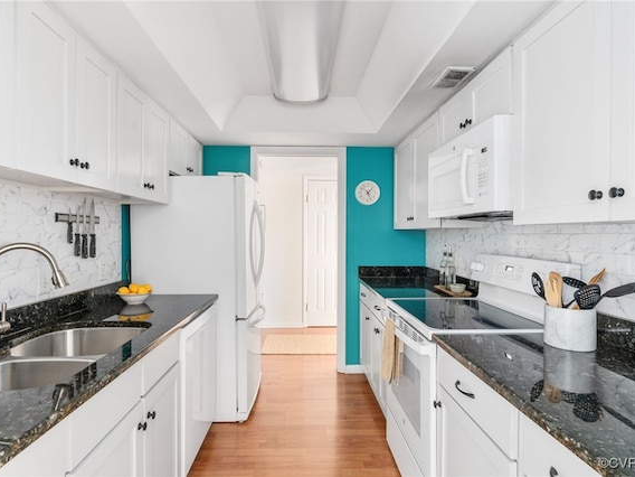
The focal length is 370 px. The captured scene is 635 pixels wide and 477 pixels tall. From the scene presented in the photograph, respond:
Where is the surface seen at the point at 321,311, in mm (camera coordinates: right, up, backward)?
(56, -1094, -5541)

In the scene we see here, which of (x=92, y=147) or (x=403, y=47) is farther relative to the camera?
(x=403, y=47)

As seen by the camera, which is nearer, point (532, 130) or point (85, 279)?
point (532, 130)

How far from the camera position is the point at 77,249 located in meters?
2.08

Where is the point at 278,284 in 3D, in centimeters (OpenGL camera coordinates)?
(-58, -69, -553)

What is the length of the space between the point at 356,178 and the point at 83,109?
102 inches

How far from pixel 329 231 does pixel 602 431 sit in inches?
187

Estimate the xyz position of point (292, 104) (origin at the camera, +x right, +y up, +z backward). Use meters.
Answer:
(-0.21, 1.11, -3.07)

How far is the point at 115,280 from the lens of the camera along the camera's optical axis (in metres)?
2.52

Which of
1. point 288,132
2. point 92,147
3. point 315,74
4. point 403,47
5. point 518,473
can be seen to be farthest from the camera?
point 288,132

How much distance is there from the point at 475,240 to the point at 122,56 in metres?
2.45

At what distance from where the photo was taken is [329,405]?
2981 millimetres

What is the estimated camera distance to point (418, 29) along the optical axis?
182 centimetres

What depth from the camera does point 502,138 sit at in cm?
163

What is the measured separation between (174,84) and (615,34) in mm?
1975

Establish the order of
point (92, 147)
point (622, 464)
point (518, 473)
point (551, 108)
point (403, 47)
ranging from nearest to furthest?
point (622, 464), point (518, 473), point (551, 108), point (92, 147), point (403, 47)

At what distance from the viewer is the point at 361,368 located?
370 centimetres

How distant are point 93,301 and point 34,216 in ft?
2.22

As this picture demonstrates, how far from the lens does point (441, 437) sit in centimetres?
158

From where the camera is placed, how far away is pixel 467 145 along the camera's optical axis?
1.83 m

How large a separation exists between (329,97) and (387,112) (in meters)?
0.63

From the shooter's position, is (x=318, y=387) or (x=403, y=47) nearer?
(x=403, y=47)

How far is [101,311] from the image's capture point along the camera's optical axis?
83.9 inches
